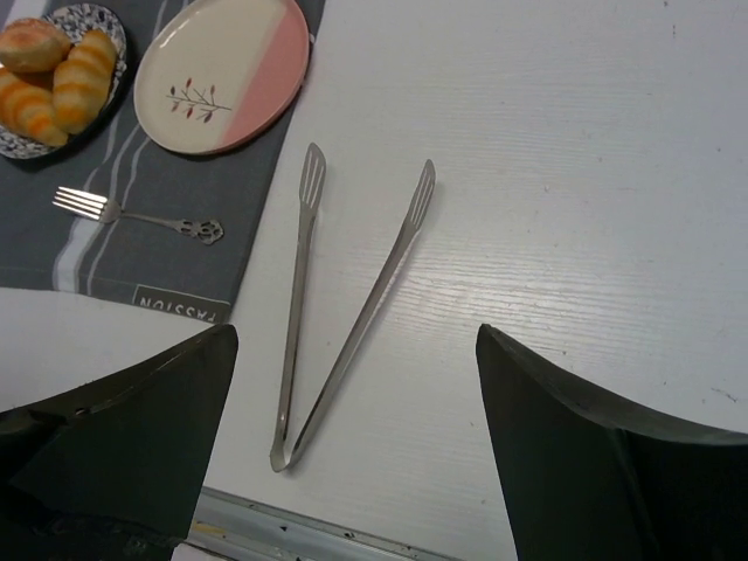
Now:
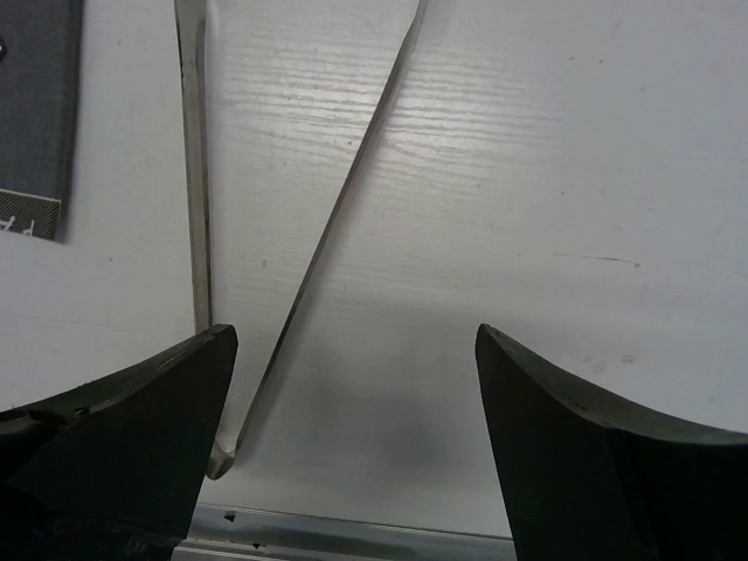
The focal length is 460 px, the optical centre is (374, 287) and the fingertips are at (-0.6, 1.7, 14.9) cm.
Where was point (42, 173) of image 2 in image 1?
[224, 290]
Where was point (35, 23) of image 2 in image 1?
[239, 222]
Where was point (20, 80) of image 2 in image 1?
[226, 246]
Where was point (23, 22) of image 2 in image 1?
[234, 222]
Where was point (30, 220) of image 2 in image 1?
[213, 313]
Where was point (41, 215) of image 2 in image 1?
[219, 311]
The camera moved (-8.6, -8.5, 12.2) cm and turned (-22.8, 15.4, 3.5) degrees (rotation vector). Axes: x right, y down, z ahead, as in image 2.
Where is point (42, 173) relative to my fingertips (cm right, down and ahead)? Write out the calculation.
Same point in image 1: (224, 290)
Lens distortion: small
Corrected for the turn = (224, 290) rotated by (22.8, -15.4, -3.5) degrees = (42, 98)
Shift in y = 98 − 173 = -75 px
Pixels from centre = 98 − 287 = -189 px
Depth = (focal length × move down − pixels from centre × move ahead) / shift = (460 × (-8.5) − (-189) × 12.2) / (-75) = (-3910 − (-2305.8)) / (-75) = -1604.2 / (-75) = 21.4 cm
Right of the camera ≈ -15.7 cm
Down from the camera ≈ -5.4 cm
Offset = (right, down, depth) − fingertips = (-15.7, -5.4, 21.4) − (-0.6, 1.7, 14.9) = (-15.1, -7.1, 6.5) cm
Would the fingertips close on that exact spot? no
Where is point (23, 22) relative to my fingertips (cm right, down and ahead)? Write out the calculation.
Same point in image 1: (234, 222)
Lens distortion: small
Corrected for the turn = (234, 222) rotated by (22.8, -15.4, -3.5) degrees = (31, 1)
Shift in y = 1 − 22 = -21 px
Pixels from centre = 1 − 287 = -286 px
Depth = (focal length × move down − pixels from centre × move ahead) / shift = (460 × (-8.5) − (-286) × 12.2) / (-21) = (-3910 − (-3489.2)) / (-21) = -420.8 / (-21) = 20.0 cm
Right of the camera ≈ -15.4 cm
Down from the camera ≈ -11.7 cm
Offset = (right, down, depth) − fingertips = (-15.4, -11.7, 20.0) − (-0.6, 1.7, 14.9) = (-14.8, -13.4, 5.1) cm
Would the fingertips close on that exact spot? no
